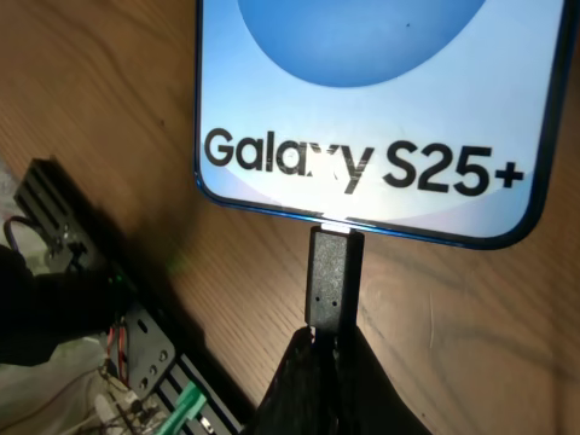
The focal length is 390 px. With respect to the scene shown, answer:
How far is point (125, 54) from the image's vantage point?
436 mm

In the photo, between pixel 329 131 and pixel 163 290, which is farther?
pixel 163 290

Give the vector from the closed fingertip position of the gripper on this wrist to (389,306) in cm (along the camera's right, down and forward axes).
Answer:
(6.9, 3.2, 19.6)

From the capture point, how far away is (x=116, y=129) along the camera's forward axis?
1.442 ft

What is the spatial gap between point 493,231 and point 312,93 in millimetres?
47

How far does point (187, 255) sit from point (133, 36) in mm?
245

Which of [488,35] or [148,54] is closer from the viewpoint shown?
[488,35]

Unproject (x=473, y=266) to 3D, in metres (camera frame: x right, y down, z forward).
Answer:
(0.127, 0.034, 0.263)

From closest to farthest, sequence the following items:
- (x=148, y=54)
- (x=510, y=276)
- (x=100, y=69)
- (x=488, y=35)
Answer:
(x=488, y=35)
(x=510, y=276)
(x=148, y=54)
(x=100, y=69)

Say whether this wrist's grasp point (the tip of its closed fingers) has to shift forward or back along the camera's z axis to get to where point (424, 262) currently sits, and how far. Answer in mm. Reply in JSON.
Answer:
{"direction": "forward", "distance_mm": 184}

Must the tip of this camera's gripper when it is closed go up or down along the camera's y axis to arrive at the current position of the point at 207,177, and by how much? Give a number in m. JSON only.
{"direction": "up", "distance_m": 0.045}

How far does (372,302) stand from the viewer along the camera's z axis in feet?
0.973

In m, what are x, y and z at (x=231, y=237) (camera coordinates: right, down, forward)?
(-0.053, 0.018, 0.362)

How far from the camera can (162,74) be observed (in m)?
0.409

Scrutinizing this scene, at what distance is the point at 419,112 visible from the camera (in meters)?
0.075

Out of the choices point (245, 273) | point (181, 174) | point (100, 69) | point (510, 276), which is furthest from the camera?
point (100, 69)

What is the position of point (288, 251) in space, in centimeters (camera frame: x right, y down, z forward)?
(-0.1, 2.9, 33.4)

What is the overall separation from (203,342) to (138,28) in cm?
33.4

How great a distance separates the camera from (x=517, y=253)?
25.0 cm

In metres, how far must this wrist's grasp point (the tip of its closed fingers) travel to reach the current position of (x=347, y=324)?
0.014

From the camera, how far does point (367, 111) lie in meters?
0.080

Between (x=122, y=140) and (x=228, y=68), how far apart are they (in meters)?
0.384

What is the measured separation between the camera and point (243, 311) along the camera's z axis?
1.162ft

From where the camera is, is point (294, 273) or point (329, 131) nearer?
point (329, 131)

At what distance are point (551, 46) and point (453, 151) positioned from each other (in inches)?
0.95

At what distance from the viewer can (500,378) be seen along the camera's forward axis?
252 millimetres

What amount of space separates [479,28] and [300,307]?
0.282 m
